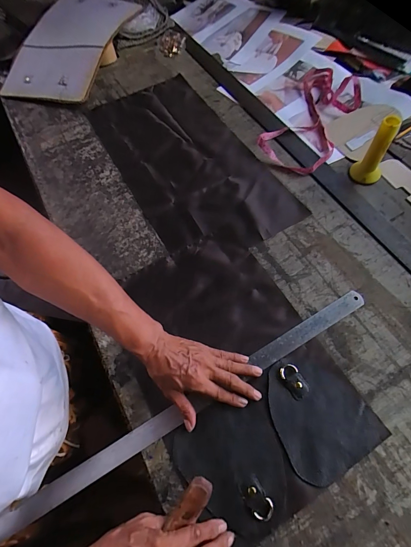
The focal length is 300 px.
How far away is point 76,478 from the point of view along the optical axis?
1.325 feet

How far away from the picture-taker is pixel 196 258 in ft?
1.82

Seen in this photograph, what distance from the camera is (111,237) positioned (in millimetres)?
588

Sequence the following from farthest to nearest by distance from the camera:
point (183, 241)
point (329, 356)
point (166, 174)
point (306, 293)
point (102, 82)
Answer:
point (102, 82), point (166, 174), point (183, 241), point (306, 293), point (329, 356)

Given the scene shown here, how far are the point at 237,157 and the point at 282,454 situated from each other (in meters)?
0.59

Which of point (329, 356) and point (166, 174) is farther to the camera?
point (166, 174)

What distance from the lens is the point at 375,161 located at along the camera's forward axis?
0.60 metres

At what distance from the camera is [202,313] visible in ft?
1.65

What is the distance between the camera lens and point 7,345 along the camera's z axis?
1.016ft

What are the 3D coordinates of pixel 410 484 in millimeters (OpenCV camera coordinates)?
(267, 275, 388)

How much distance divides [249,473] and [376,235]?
0.47 meters

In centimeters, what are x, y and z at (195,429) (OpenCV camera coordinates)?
(-1.4, 22.0, 42.2)

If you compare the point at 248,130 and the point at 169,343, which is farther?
the point at 248,130

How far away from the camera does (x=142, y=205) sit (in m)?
0.62

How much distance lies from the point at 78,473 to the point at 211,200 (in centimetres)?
51.2

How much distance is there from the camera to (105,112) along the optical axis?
797mm

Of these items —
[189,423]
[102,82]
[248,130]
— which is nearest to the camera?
[189,423]

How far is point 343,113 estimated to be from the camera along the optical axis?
2.465ft

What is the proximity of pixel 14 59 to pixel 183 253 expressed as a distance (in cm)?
87.9

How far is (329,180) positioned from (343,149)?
0.13m

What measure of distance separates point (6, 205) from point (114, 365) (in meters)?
0.28

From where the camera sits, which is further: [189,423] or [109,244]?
[109,244]

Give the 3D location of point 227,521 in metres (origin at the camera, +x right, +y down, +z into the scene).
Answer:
(0.027, 0.309, 0.371)
